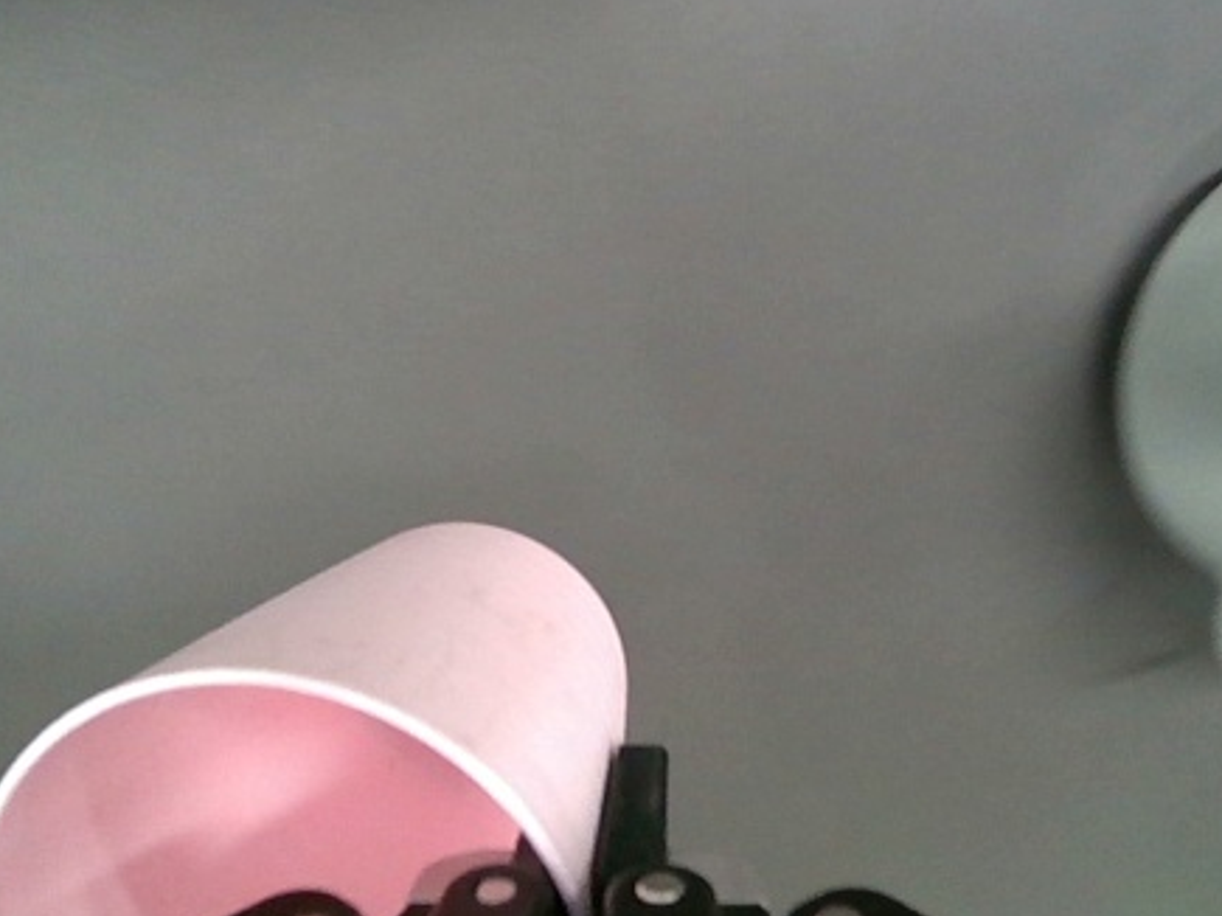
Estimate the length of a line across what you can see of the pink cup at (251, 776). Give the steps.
Real size ≈ 6.7 cm
Opposite edges: (29, 745), (593, 826)
Size in pixels = √((593 − 29)² + (826 − 745)²) = 570 px
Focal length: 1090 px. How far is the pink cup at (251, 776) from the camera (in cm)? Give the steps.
Depth = focal length × real size / size in pixels = 1090 × 6.7 / 570 = 12.8 cm
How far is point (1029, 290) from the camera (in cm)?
54.4
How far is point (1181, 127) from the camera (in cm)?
52.8
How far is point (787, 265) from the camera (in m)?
0.529
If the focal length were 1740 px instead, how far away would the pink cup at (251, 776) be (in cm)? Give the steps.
Depth = focal length × real size / size in pixels = 1740 × 6.7 / 570 = 20.5 cm
